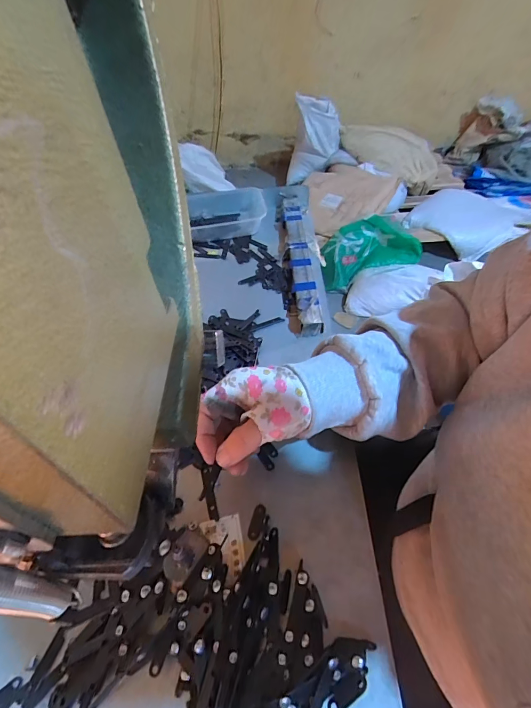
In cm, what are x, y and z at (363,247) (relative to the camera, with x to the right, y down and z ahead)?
(47.4, -51.2, 176.2)

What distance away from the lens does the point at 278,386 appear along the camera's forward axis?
0.947ft

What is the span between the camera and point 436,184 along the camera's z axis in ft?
6.964

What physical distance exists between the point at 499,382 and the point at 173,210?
27.1 cm

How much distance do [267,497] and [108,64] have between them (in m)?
0.321

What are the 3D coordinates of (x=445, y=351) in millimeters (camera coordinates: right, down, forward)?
(166, -2, 336)

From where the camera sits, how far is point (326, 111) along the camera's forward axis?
82.01 inches

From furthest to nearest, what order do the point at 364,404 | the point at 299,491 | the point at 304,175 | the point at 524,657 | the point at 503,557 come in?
the point at 304,175
the point at 299,491
the point at 364,404
the point at 503,557
the point at 524,657

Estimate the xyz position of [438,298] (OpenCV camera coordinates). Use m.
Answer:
(0.173, -0.055, 0.367)

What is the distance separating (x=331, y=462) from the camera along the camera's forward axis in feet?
1.173

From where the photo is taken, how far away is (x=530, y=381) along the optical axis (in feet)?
0.850

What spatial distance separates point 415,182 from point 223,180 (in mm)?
1047

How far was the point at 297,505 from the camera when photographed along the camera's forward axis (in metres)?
0.334

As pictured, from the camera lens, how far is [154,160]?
0.164 metres

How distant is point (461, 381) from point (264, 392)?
0.671 feet

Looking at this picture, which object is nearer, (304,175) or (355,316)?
(355,316)

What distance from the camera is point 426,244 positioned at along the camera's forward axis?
177.4 cm

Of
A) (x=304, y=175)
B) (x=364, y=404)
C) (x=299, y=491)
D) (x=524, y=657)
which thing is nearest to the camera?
(x=524, y=657)

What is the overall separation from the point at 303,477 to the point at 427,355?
0.162 meters

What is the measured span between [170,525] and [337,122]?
2352mm

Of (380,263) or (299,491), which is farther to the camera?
(380,263)

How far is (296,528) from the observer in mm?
321

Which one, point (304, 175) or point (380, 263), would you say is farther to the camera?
point (304, 175)
